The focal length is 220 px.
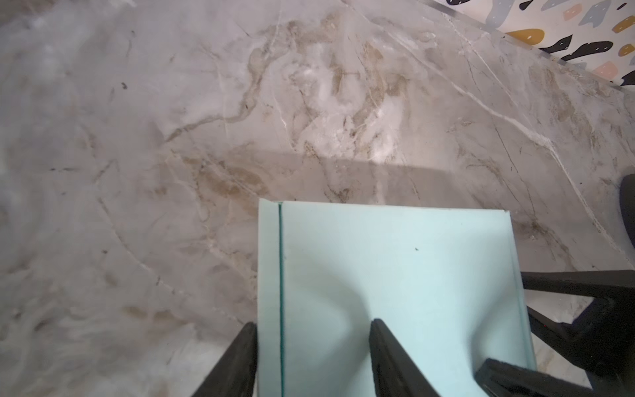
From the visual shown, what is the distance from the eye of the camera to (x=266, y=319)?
0.087 m

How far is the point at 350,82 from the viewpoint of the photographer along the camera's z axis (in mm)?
172

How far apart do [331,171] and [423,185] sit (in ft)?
0.262

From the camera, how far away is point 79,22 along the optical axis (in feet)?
0.391

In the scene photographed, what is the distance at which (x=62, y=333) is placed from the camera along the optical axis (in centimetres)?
9.8

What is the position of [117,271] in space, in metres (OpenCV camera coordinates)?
(-0.094, 0.028, 0.107)

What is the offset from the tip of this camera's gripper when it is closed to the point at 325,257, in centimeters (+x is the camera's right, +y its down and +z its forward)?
(0.6, -3.1, 0.3)

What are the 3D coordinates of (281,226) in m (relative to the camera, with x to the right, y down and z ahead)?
(-0.014, 0.007, 0.095)

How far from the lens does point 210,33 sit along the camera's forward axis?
0.142 metres

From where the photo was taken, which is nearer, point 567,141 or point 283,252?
point 283,252

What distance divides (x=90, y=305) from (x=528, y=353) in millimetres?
226

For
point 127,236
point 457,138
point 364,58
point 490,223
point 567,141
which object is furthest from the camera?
point 567,141

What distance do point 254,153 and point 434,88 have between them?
0.174 metres

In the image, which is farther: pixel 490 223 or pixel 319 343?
pixel 490 223

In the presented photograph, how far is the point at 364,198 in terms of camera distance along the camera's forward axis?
15.9 cm

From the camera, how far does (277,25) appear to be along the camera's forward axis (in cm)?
15.9

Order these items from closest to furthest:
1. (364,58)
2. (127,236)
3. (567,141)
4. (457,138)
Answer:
(127,236), (364,58), (457,138), (567,141)

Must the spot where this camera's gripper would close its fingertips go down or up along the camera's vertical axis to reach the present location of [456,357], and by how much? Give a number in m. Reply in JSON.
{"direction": "down", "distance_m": 0.018}

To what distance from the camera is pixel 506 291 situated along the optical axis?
0.128 metres

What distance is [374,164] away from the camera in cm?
16.6

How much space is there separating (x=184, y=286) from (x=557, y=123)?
40.2 centimetres

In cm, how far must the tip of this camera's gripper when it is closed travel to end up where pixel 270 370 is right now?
2.0

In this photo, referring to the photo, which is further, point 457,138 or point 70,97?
point 457,138

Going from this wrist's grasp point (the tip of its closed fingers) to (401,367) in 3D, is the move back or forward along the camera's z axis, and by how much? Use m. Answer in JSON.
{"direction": "back", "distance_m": 0.026}

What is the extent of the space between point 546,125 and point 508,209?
13.0cm

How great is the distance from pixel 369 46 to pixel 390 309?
0.188 metres

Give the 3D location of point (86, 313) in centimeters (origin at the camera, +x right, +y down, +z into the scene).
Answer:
(-10.3, 4.4, 10.1)
